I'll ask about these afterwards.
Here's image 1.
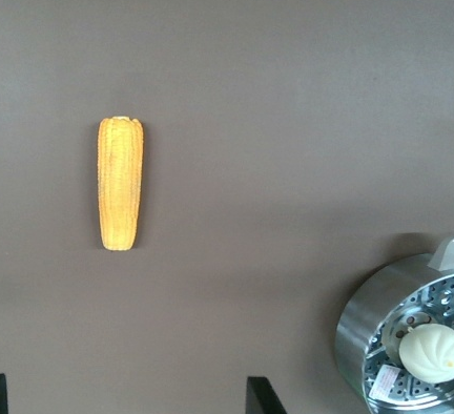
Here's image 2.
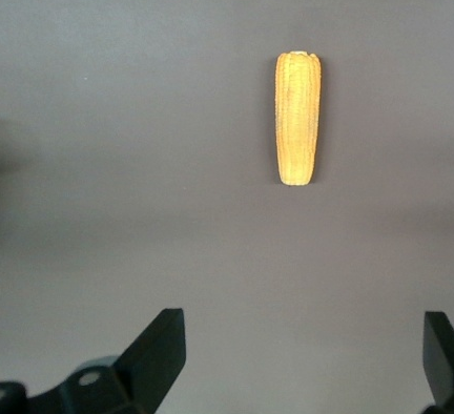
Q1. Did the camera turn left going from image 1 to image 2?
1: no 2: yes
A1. 2: yes

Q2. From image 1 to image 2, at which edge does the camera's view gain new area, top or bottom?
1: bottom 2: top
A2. 1: bottom

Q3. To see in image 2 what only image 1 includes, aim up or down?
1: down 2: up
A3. 2: up

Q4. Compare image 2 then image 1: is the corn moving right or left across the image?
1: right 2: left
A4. 2: left

